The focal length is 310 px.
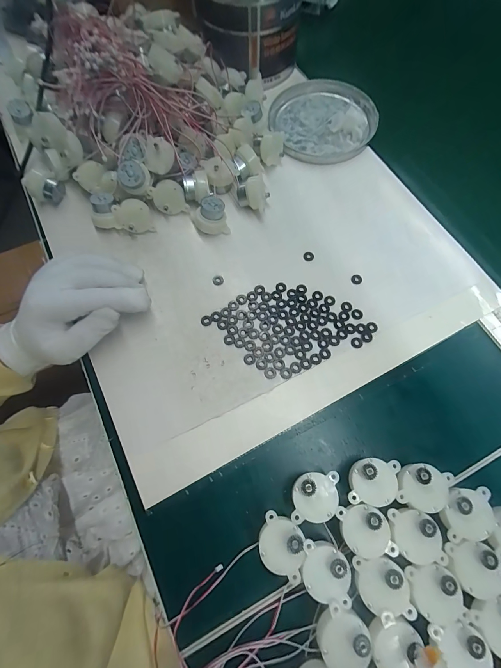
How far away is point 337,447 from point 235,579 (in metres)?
0.123

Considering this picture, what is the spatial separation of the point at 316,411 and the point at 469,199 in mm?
717

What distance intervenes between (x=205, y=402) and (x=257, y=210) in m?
0.209

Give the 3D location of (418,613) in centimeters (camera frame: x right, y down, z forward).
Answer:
(10.7, 17.9, 19.8)

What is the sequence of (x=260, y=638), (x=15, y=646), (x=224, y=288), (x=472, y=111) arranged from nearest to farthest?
(x=15, y=646) → (x=260, y=638) → (x=224, y=288) → (x=472, y=111)

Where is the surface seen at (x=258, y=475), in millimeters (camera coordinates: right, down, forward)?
(6, 114, 250)

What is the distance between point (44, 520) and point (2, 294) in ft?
1.693

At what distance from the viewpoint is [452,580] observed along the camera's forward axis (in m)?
0.200

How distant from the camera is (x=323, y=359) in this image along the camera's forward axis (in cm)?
28.2

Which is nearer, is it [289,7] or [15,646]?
[15,646]

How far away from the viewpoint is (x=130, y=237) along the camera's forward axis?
0.332 metres

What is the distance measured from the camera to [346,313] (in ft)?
0.978

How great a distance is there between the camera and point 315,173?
1.184ft

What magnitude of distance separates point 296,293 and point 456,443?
18.8cm

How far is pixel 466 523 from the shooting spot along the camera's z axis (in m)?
0.216

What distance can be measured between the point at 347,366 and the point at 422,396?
0.224 ft

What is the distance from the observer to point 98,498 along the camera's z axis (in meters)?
0.343

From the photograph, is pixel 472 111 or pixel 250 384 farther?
pixel 472 111

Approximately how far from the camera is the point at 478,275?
31.5 centimetres

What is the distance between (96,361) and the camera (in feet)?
0.911

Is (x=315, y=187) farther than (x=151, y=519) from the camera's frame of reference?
Yes

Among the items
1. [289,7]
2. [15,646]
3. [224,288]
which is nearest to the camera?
[15,646]

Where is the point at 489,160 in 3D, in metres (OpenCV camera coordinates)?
(0.492, -0.356, 0.637)
